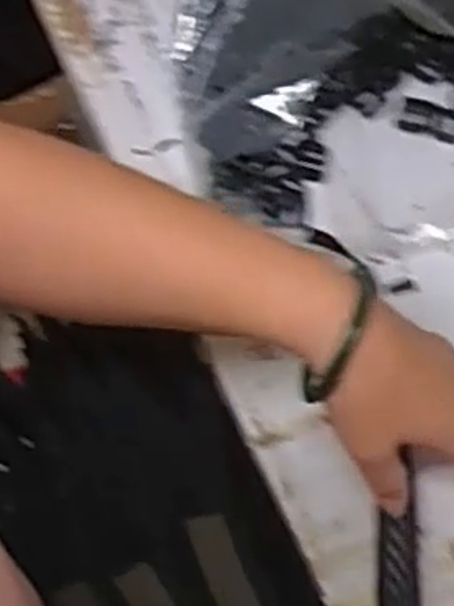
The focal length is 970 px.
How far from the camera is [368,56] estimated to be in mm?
726

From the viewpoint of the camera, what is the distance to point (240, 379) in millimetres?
608

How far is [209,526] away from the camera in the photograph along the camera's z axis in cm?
51.3

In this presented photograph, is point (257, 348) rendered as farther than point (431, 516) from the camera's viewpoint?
Yes

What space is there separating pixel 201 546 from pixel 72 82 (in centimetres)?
39.7

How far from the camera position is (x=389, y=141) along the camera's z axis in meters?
0.709

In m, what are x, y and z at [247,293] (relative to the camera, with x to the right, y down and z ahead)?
(0.009, -0.004, 0.453)

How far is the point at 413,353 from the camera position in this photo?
487 mm

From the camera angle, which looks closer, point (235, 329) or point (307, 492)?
point (235, 329)

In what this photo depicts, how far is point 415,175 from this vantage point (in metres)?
0.694

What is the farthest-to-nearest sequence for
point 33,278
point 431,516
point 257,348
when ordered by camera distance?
point 257,348 → point 431,516 → point 33,278

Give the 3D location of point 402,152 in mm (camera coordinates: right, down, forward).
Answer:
(124, -104, 705)

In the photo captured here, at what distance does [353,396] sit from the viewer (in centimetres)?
46.8

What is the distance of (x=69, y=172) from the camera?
447 millimetres

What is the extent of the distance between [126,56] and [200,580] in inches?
16.72

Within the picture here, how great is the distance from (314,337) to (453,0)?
1.248 feet

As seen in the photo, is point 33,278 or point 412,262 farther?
point 412,262

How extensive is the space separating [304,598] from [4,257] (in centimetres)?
26.9

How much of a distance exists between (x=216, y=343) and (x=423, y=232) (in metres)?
0.156

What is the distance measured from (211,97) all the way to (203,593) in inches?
13.55

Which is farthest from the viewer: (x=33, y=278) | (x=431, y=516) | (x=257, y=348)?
(x=257, y=348)

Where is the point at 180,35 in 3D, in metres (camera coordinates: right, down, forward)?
(-0.033, -0.193, 0.749)

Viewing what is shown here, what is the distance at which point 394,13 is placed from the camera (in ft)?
2.227
